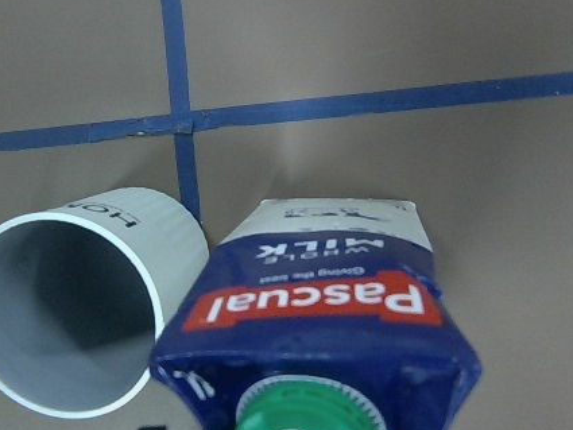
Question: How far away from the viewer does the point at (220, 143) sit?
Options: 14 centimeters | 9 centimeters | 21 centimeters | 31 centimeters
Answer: 31 centimeters

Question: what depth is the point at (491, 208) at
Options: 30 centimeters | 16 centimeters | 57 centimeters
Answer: 30 centimeters

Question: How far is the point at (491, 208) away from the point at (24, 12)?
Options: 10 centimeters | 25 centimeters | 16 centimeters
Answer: 25 centimeters

